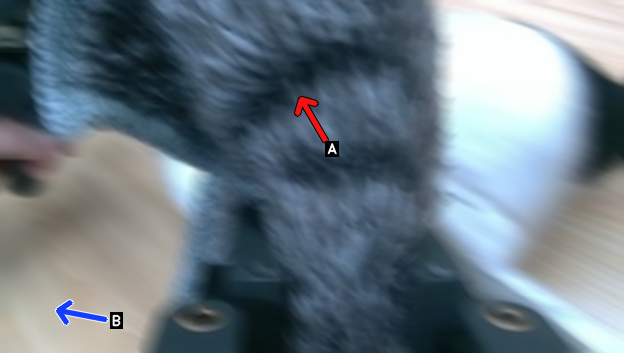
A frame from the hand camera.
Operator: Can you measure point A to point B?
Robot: around 31.4 centimetres
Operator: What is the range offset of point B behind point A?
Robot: around 24.8 centimetres
